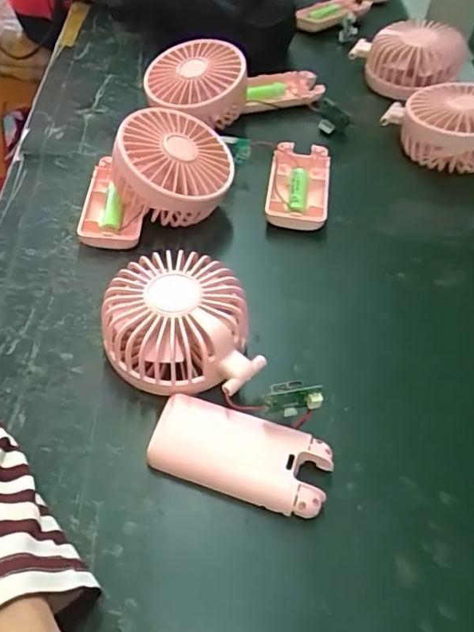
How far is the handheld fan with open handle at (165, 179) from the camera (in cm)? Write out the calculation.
Edge pixels: (91, 176), (234, 176)
Real span ≈ 10.8 cm
Span in pixels = 234 − 91 = 143 px
Focal length ≈ 550 px
Distance = focal length × real span / span in pixels = 550 × 10.8 / 143 = 41.5 cm
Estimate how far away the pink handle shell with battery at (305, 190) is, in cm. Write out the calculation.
Edge pixels: (293, 143), (294, 230)
Real span ≈ 7.0 cm
Span in pixels = √((294 − 293)² + (230 − 143)²) = 87 px
Distance = focal length × real span / span in pixels = 550 × 7.0 / 87 = 44.3 cm
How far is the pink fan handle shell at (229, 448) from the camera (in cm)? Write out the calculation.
Edge pixels: (149, 441), (325, 500)
Real span ≈ 10.1 cm
Span in pixels = √((325 − 149)² + (500 − 441)²) = 186 px
Distance = focal length × real span / span in pixels = 550 × 10.1 / 186 = 29.9 cm
